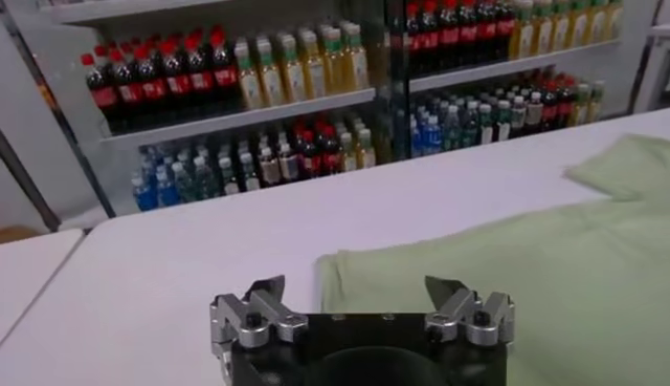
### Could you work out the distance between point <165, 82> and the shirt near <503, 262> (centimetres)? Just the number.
104.9

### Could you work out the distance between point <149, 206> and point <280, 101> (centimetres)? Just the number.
57.3

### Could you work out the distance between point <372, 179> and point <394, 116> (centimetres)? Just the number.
69.9

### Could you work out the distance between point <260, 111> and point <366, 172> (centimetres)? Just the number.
70.1

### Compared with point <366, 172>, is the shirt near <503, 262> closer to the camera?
yes

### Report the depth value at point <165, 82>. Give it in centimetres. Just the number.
102.5

